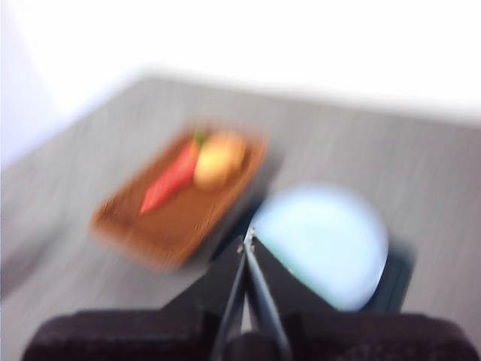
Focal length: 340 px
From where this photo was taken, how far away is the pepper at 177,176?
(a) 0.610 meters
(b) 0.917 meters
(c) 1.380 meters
(a)
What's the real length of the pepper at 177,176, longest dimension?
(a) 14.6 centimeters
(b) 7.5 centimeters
(a)
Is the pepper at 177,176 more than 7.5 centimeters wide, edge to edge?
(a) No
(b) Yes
(a)
